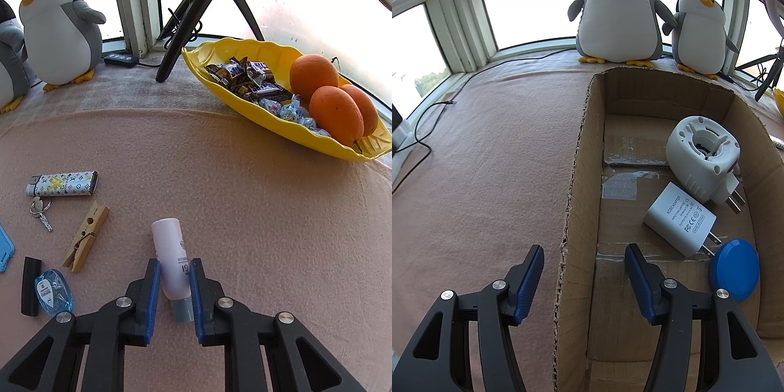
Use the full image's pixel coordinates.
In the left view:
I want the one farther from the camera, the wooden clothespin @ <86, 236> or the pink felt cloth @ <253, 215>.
the pink felt cloth
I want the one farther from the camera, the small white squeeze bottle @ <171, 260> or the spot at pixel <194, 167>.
the spot at pixel <194, 167>
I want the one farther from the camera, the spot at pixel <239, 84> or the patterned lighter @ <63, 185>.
the spot at pixel <239, 84>
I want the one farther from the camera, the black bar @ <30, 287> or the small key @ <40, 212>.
the small key
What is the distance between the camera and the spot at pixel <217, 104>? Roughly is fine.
22 centimetres
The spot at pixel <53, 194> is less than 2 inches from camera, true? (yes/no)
no
